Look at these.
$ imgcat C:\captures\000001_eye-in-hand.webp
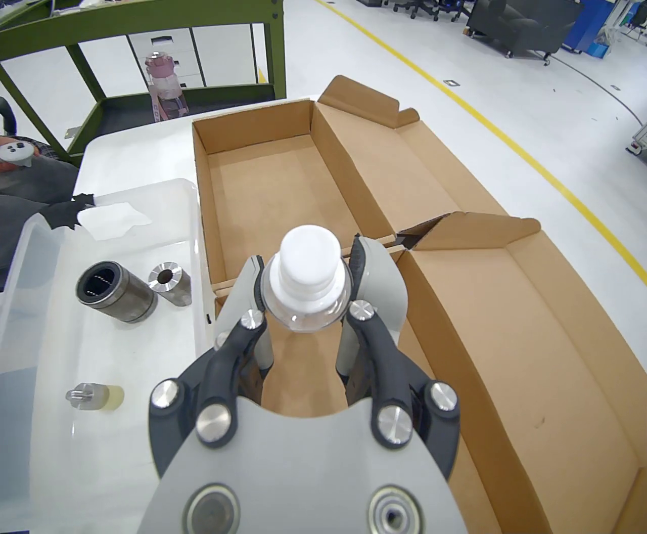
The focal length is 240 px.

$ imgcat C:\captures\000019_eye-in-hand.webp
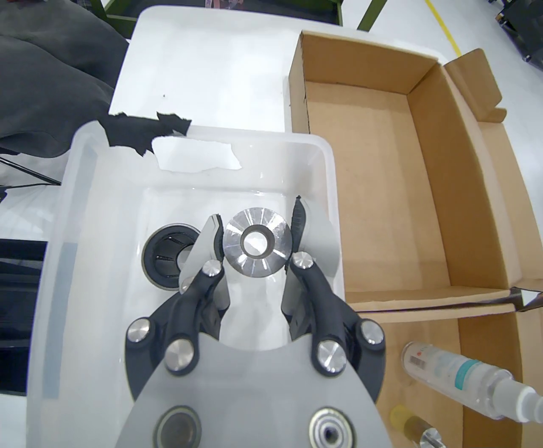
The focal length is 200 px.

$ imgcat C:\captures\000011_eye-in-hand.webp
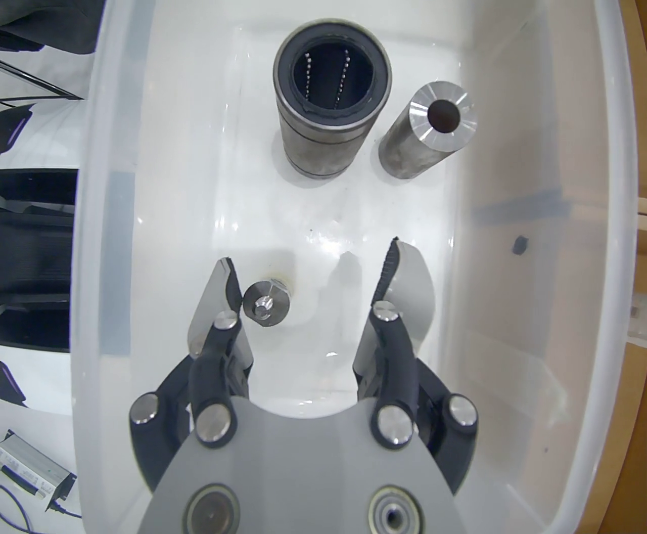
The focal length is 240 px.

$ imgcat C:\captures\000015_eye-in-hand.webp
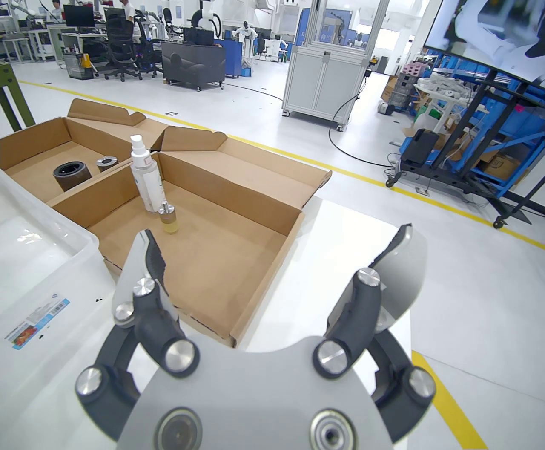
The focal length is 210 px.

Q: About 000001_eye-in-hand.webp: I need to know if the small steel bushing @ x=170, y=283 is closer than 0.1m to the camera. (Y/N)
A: N
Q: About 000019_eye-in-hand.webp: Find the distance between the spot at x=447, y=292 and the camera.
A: 0.21m
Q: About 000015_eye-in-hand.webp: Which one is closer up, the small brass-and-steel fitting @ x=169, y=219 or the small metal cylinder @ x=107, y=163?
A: the small brass-and-steel fitting
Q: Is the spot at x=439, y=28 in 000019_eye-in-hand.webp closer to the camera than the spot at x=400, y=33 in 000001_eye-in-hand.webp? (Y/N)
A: Y
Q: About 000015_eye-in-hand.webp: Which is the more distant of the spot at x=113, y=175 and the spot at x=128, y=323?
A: the spot at x=113, y=175
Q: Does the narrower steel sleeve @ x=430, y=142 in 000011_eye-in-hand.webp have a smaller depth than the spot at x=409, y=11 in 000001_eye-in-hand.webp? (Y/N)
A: Y
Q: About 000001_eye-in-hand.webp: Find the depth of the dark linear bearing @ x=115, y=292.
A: 0.24m
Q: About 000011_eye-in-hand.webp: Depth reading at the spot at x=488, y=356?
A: 0.14m
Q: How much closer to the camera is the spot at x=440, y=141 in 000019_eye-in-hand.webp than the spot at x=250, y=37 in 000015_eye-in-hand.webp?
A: 5.28m
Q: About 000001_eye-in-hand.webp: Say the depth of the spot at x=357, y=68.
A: 2.02m
